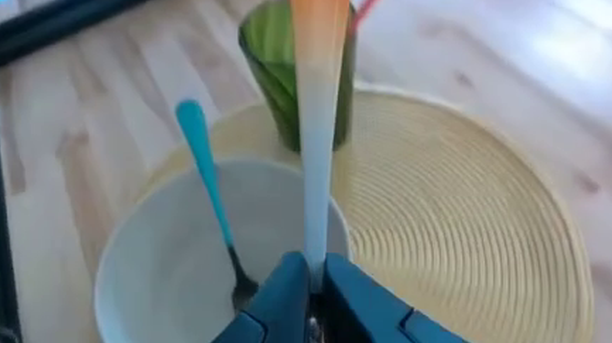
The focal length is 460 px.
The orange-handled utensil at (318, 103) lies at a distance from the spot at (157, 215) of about 26.8 centimeters.
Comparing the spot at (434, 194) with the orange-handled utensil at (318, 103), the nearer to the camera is the orange-handled utensil at (318, 103).
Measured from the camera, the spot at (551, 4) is 49.4 centimeters away.
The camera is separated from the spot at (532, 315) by 30.8 centimeters.
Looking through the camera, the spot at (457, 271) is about 33.3 centimeters away.
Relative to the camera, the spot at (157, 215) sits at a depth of 33.5 centimeters.
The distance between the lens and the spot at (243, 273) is 33.7 centimeters.
